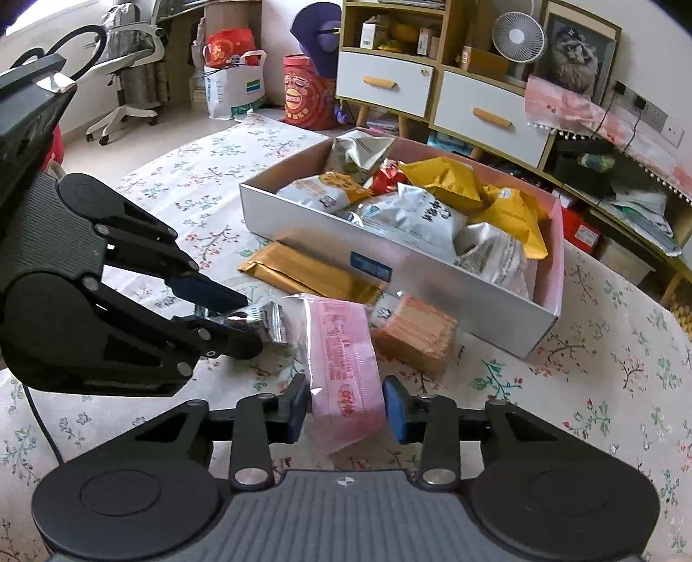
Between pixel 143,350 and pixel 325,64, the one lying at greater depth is pixel 325,64.
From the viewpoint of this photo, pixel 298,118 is 123.0 centimetres away.
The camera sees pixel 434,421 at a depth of 7.9 centimetres.
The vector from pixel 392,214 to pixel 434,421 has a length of 15.3 centimetres.
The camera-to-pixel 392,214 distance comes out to 20.2 centimetres.
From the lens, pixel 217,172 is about 34.4 centimetres away.
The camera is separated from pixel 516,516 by 4.1 centimetres.
